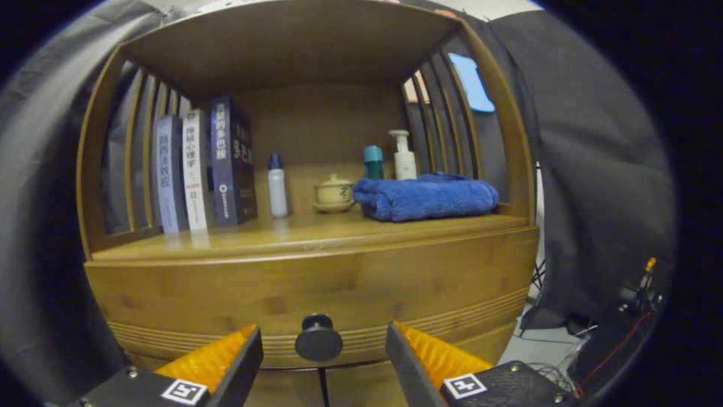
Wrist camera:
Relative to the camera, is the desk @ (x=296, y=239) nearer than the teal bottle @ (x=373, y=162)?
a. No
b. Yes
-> b. Yes
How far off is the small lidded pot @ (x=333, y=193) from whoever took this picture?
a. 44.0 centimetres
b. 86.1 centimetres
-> a. 44.0 centimetres
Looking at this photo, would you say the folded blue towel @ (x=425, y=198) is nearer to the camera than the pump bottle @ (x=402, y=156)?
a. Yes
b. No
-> a. Yes
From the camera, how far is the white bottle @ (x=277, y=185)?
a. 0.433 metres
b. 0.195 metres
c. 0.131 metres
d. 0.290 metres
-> a. 0.433 metres
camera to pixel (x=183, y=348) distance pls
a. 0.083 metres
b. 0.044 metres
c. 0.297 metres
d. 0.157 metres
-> d. 0.157 metres
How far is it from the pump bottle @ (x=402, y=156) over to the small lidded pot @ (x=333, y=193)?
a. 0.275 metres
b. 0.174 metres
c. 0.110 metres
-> b. 0.174 metres
